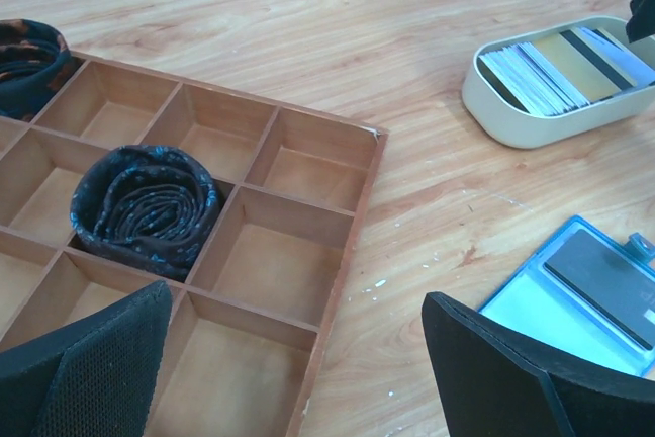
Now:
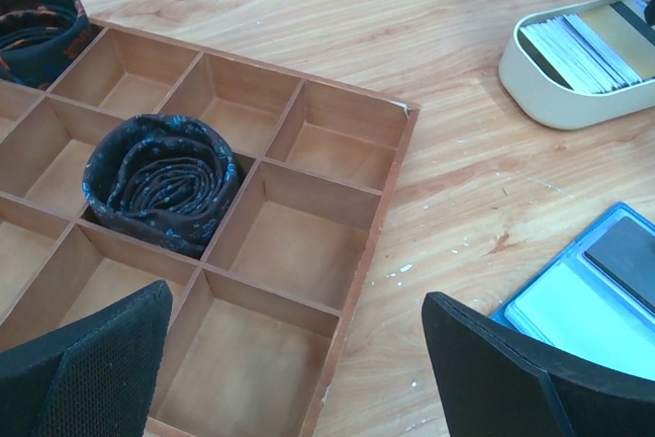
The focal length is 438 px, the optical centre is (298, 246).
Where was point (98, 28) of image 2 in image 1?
[80, 61]
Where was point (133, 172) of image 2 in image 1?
[118, 200]
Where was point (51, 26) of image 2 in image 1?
[33, 59]
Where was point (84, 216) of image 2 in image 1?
[71, 244]
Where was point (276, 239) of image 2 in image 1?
[256, 259]
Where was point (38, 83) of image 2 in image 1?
[22, 115]
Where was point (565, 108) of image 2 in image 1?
[522, 130]
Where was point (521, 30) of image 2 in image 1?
[480, 58]
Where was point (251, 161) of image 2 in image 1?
[230, 186]
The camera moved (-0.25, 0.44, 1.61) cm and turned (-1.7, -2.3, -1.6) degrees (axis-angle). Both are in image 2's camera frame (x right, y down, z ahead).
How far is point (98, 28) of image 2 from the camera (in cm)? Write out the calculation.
Match in image 1: (80, 61)
Lens distortion: small
With the camera's turn undone = (80, 61) rotated by (1.7, 2.3, 1.6) degrees = (104, 43)
Parallax in y = 43 - 28 = 15 px
Pixels from centre = 43 - 246 = -203 px
Depth = (focal length × move down - pixels from centre × move ahead) / parallax = (438 × 0.44 - (-203) × 1.61) / 15 = (192.72 - (-326.83)) / 15 = 519.55 / 15 = 34.6 cm
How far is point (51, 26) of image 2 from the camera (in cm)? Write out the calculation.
Match in image 1: (33, 59)
Lens distortion: small
With the camera's turn undone = (33, 59) rotated by (1.7, 2.3, 1.6) degrees = (59, 41)
Parallax in y = 41 - 26 = 15 px
Pixels from centre = 41 - 246 = -205 px
Depth = (focal length × move down - pixels from centre × move ahead) / parallax = (438 × 0.44 - (-205) × 1.61) / 15 = (192.72 - (-330.05)) / 15 = 522.77 / 15 = 34.9 cm
